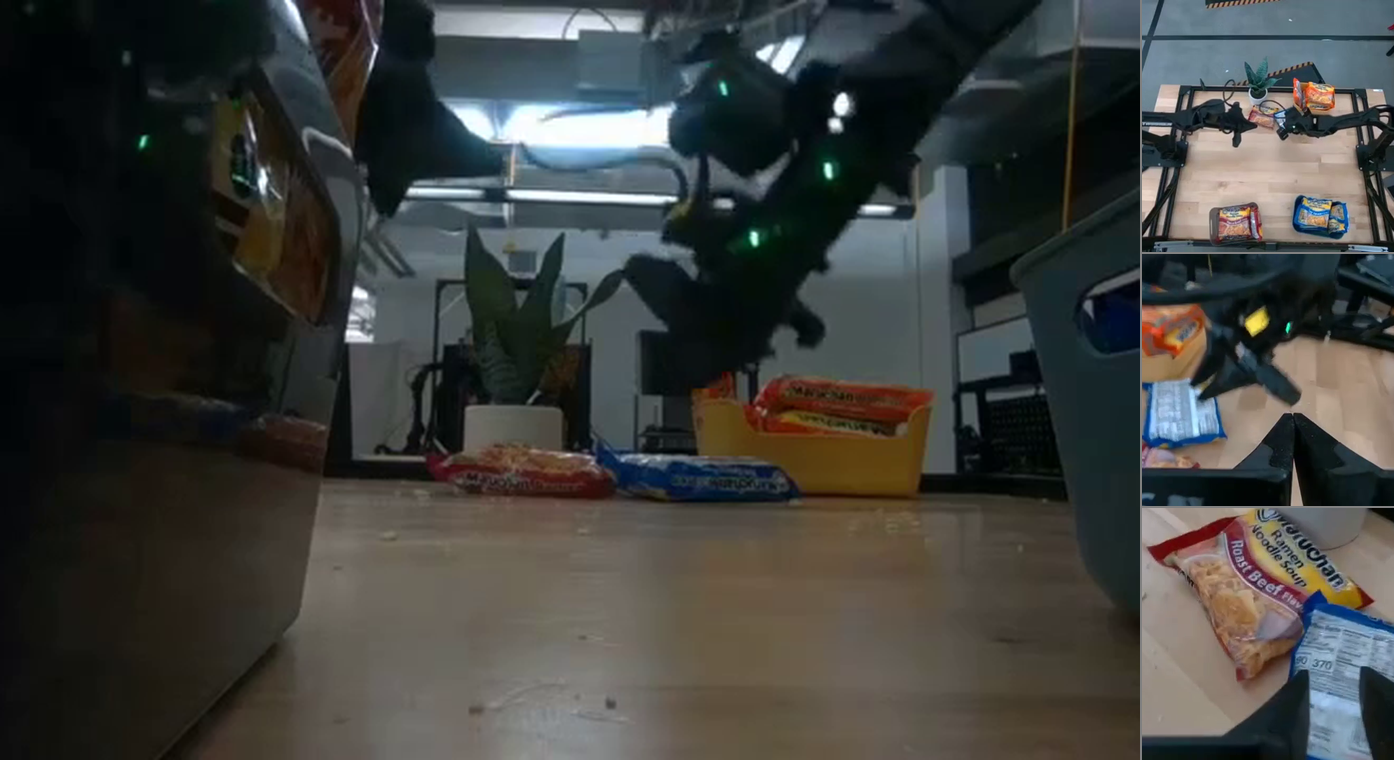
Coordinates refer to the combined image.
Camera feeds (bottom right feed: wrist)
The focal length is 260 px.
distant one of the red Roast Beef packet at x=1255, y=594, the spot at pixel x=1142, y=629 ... spot at pixel x=1142, y=629
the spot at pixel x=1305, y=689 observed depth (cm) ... 8.5
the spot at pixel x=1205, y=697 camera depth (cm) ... 19.4
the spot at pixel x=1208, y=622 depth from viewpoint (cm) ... 22.5
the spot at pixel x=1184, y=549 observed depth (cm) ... 22.4
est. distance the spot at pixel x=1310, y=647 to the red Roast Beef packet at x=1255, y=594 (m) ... 0.056
